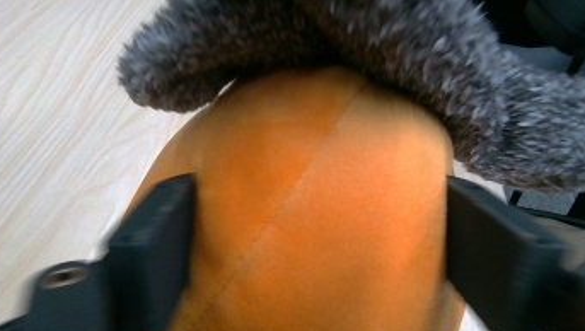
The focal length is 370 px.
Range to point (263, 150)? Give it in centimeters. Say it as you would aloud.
eight centimetres
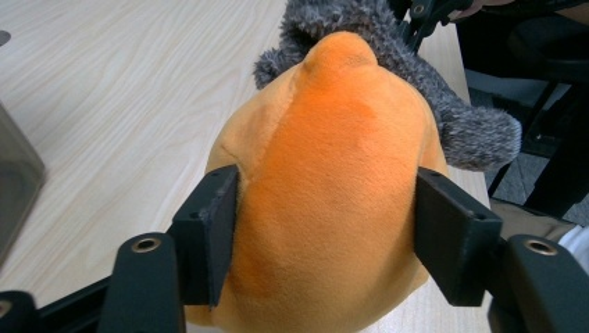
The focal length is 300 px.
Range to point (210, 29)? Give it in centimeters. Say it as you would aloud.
thirty-six centimetres
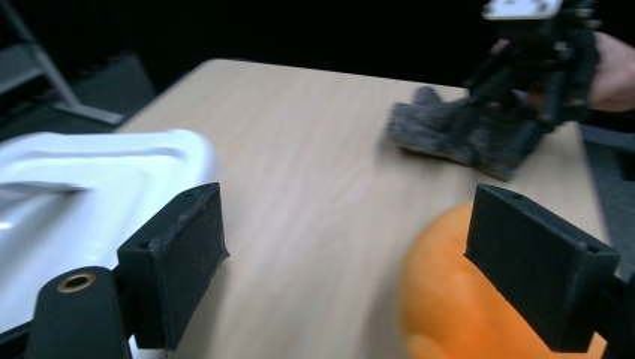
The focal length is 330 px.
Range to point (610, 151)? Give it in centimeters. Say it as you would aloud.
one hundred twenty-nine centimetres
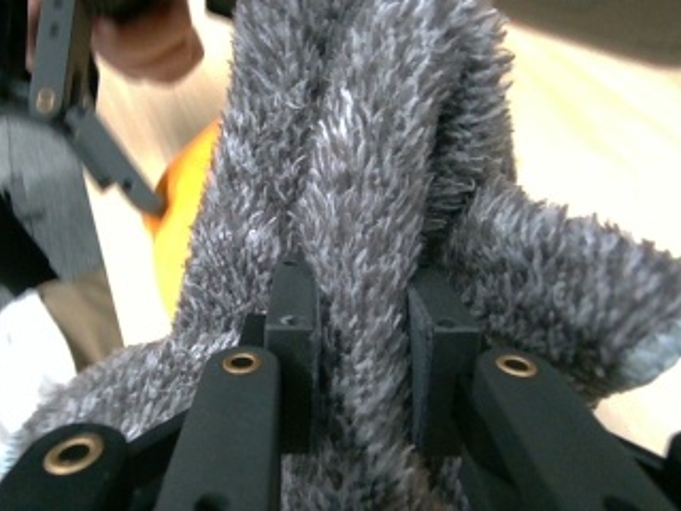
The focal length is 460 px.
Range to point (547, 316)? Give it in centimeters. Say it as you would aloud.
nine centimetres
